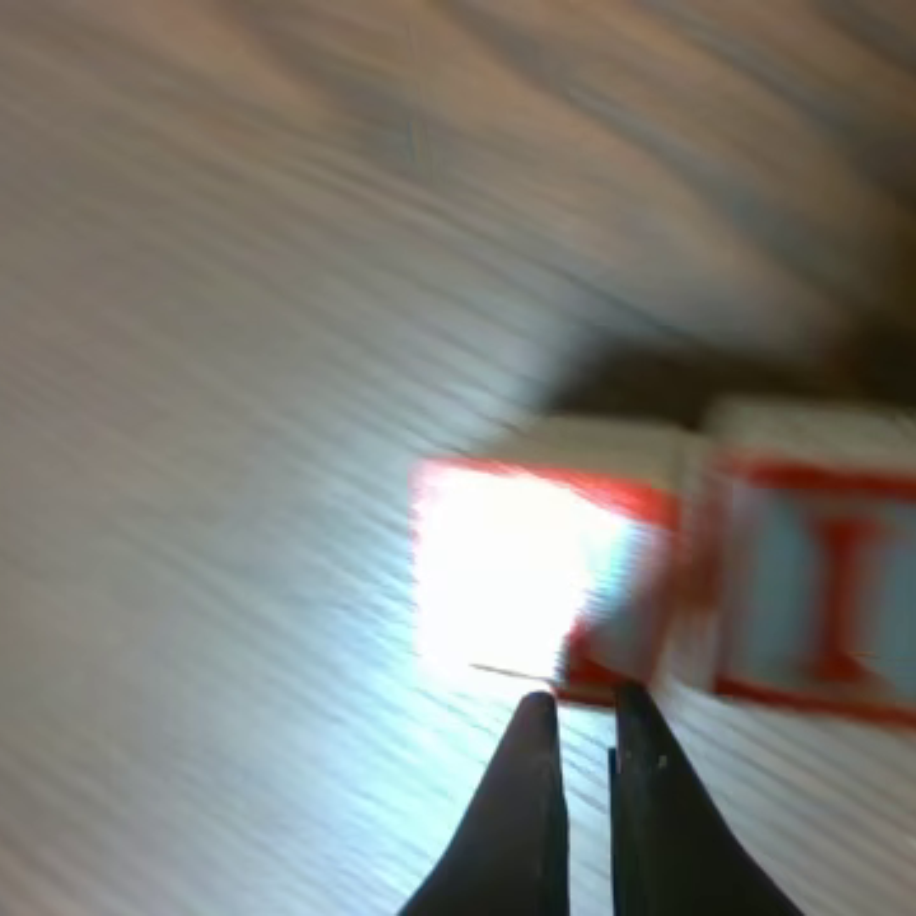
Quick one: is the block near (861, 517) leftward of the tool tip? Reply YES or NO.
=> NO
